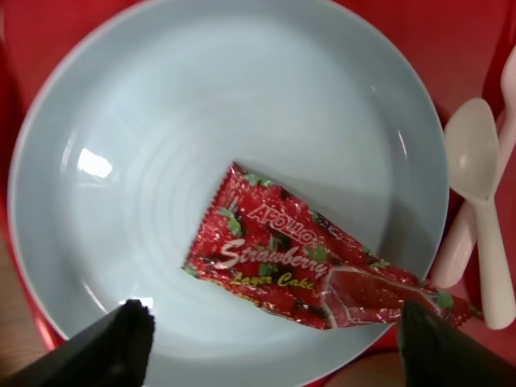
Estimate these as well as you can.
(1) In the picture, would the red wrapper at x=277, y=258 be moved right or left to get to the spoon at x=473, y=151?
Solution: right
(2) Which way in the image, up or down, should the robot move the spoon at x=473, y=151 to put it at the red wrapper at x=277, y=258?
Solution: down
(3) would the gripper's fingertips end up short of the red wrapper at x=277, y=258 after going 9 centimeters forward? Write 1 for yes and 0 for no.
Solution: 0
